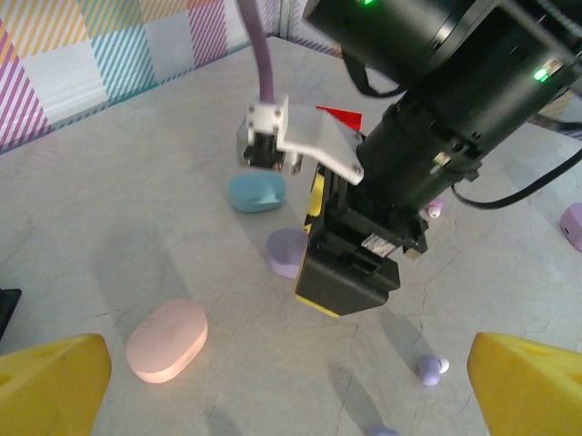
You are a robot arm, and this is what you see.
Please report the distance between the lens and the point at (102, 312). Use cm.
Depth: 27.9 centimetres.
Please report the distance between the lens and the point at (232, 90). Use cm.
Depth: 55.2 centimetres.
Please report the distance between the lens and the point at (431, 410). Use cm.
Depth: 24.7 centimetres.
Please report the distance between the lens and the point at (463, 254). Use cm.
Depth: 35.1 centimetres.
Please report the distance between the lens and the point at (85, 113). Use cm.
Depth: 48.9 centimetres.
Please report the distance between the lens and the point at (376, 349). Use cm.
Depth: 27.6 centimetres.
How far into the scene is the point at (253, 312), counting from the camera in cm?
Roughly 29.0 centimetres.
